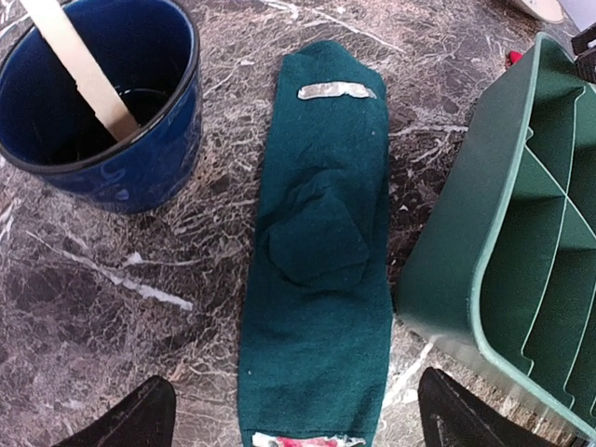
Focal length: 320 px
Given the green tray located at column 497, row 286, is the teal sock left or right of it in the image?
Answer:
left
Picture the gripper moving 4.7 in forward the way it points: would its fingertips end up past the teal sock? (Y/N)
Answer:
Y
Will the fingertips stop short of the green tray located at column 497, row 286 if the gripper is pushed forward 5 in? (Y/N)
Answer:
N
